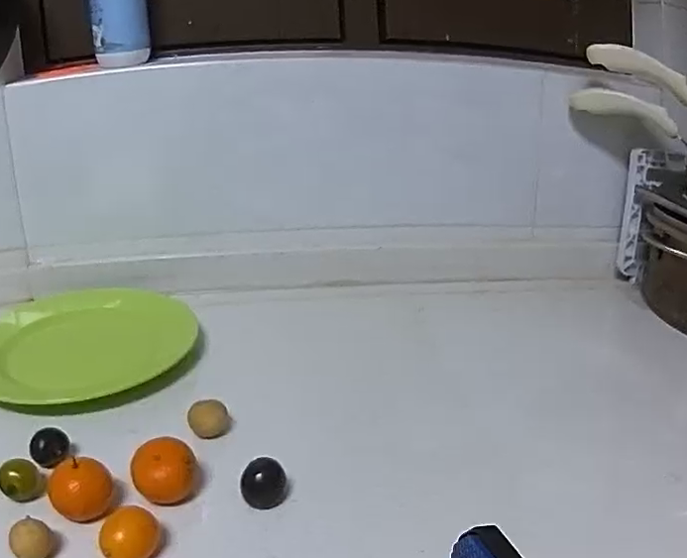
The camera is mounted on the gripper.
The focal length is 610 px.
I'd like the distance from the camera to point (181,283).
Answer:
0.64 m
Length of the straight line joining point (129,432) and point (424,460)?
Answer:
0.21 m
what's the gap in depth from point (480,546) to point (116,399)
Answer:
0.34 m
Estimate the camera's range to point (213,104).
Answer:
0.60 m
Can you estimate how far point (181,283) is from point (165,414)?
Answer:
0.24 m
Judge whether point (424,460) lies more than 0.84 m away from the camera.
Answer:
no
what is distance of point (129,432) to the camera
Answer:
0.41 m
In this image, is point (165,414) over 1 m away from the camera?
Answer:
no
